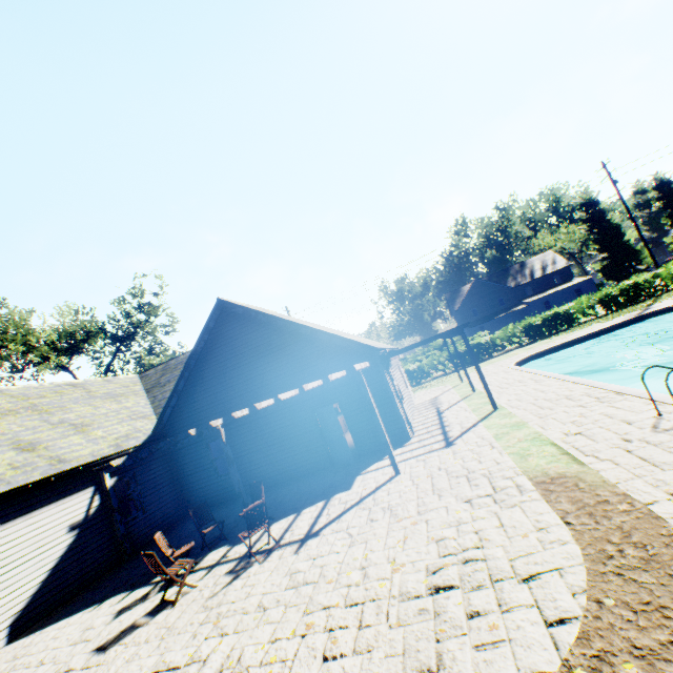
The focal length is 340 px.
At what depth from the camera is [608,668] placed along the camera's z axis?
275cm

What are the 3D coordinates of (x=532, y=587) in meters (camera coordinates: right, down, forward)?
(2.23, 2.85, 3.82)

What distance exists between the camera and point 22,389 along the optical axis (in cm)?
1471

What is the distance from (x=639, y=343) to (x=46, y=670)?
90.6 ft

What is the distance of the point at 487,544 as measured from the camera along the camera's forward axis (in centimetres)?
486

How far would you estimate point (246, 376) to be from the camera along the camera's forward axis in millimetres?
13867

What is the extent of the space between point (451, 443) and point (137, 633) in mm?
8387

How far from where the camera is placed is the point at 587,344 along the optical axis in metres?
20.6

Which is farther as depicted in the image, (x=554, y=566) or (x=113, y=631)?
(x=113, y=631)

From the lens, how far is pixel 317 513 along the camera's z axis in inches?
340

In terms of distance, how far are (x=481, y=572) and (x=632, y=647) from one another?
66.8 inches

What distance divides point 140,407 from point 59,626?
9.72 m

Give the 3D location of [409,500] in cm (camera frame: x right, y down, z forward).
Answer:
(159, 355, 730)

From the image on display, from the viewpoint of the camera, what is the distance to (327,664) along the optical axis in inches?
153

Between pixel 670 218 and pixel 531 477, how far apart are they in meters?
76.5

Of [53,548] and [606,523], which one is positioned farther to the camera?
[53,548]

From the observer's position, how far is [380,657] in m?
3.69

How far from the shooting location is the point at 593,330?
21.1 meters

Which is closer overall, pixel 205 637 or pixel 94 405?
pixel 205 637

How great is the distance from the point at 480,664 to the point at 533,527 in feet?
7.32

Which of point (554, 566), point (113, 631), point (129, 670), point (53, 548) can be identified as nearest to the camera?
point (554, 566)

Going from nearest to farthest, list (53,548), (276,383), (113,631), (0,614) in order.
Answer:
1. (113,631)
2. (0,614)
3. (53,548)
4. (276,383)

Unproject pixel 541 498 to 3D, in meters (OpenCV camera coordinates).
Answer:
(3.31, 2.63, 5.45)
